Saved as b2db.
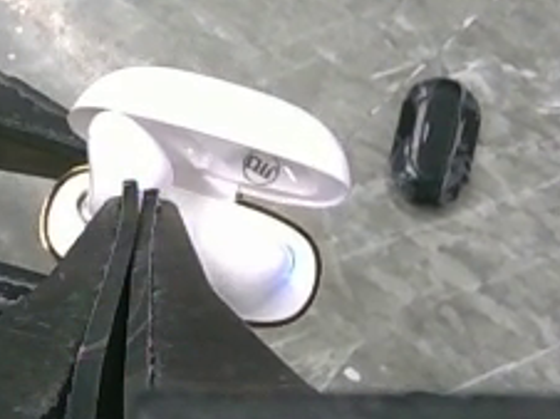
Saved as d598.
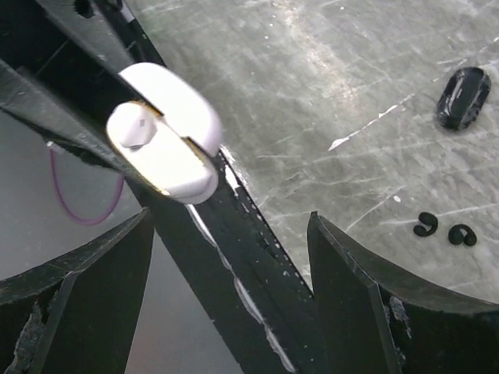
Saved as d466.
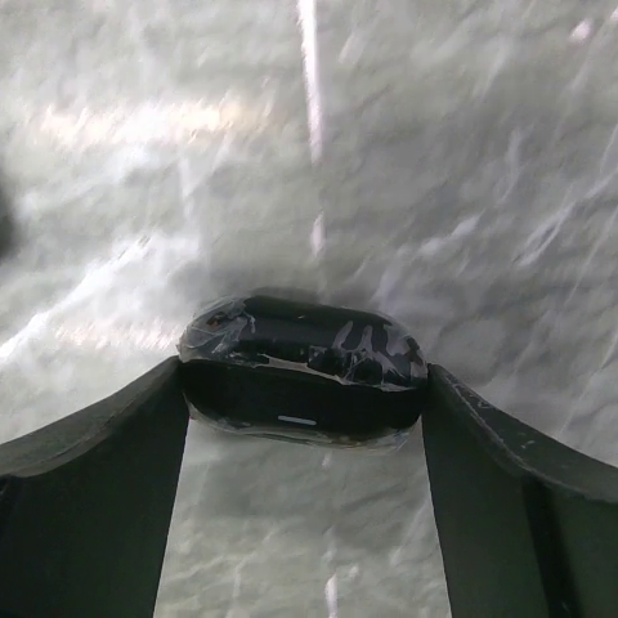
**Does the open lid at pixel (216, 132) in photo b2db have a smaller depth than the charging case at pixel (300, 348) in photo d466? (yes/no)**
no

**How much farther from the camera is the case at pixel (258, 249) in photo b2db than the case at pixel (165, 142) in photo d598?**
0.026 meters

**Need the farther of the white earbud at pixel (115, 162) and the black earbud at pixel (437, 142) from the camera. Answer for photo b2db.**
the black earbud

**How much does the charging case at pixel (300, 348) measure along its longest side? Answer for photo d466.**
0.063 meters

